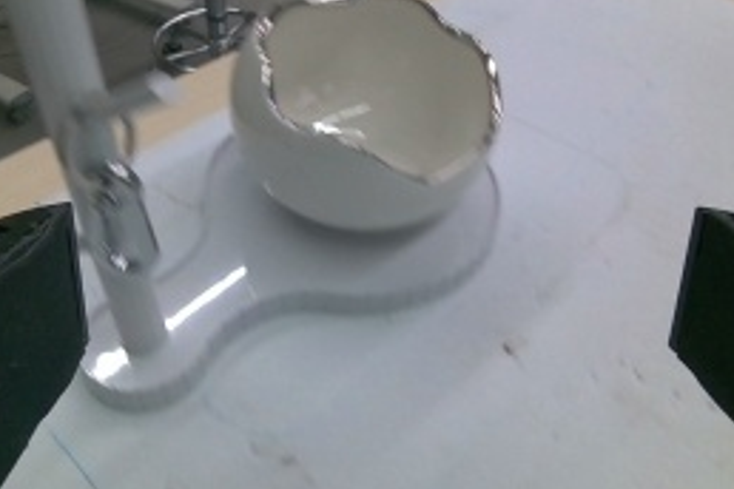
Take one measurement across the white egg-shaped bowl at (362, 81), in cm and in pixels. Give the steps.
True size ≈ 13.2 cm
Edge pixels: (231, 110), (499, 110)
Size in the image = 499 − 231 = 268 px
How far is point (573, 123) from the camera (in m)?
0.423
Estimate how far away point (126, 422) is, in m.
0.257
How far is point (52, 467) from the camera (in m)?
0.242
